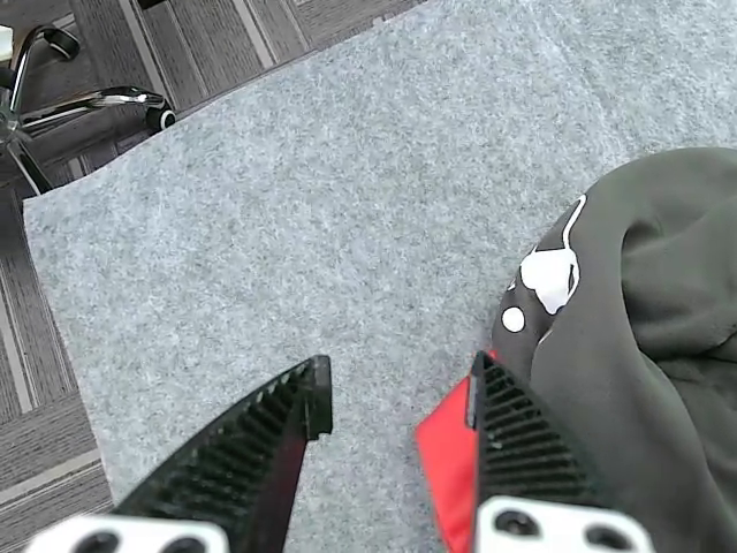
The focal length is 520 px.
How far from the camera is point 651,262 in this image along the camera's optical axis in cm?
20.2

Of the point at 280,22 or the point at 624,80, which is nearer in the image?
the point at 624,80

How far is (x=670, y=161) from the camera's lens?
0.228 metres

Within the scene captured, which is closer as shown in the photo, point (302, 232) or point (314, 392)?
point (314, 392)

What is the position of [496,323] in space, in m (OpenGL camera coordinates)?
(0.065, -0.024, -0.240)

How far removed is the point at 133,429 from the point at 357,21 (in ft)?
3.634

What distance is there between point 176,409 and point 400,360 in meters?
0.117

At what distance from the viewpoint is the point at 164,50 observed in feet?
3.964

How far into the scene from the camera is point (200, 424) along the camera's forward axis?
26.4 centimetres

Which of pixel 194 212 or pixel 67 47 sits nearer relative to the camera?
pixel 194 212

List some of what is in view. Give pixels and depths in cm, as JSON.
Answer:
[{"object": "dark shirt", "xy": [645, 347], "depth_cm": 19.6}]

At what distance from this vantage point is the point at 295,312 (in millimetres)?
274

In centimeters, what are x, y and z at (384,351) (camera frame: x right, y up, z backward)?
(1.4, -4.1, -26.4)

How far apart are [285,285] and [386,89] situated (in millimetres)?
124

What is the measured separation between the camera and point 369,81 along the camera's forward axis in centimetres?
29.9

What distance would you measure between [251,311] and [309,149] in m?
0.096

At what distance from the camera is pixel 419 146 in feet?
0.938

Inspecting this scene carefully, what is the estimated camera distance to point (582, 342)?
18.7cm
